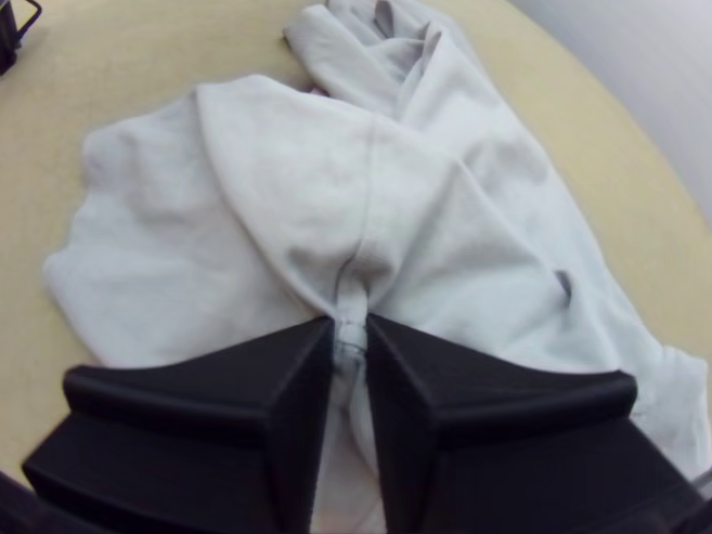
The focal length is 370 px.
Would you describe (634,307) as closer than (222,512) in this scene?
No

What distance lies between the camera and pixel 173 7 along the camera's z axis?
0.249 metres

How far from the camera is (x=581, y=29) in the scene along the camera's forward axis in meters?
0.417

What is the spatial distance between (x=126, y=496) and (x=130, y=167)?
15.7 cm

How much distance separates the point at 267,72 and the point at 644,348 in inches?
11.67

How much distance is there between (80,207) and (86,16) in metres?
0.257

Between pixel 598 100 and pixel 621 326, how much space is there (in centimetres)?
31.6

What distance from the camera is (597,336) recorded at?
5.97 inches

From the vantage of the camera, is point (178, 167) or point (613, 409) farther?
point (178, 167)

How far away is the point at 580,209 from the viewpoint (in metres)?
0.225

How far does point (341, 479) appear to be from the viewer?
122 mm

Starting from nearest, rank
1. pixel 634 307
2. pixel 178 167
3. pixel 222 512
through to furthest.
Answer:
pixel 222 512, pixel 178 167, pixel 634 307

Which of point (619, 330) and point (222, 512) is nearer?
point (222, 512)

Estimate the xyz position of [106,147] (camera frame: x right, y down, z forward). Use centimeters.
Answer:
(-12.4, -5.6, 14.7)

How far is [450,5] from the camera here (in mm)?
364

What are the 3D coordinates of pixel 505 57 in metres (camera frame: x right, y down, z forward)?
(0.157, -0.212, 0.318)

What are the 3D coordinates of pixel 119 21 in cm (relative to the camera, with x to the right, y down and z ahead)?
(-21.4, -21.3, 22.7)

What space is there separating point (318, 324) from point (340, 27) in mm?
176

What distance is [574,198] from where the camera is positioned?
229 mm

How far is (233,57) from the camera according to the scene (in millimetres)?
222

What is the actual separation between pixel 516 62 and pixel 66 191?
1.323ft

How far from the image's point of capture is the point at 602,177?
0.254 metres

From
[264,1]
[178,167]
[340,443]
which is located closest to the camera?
[340,443]
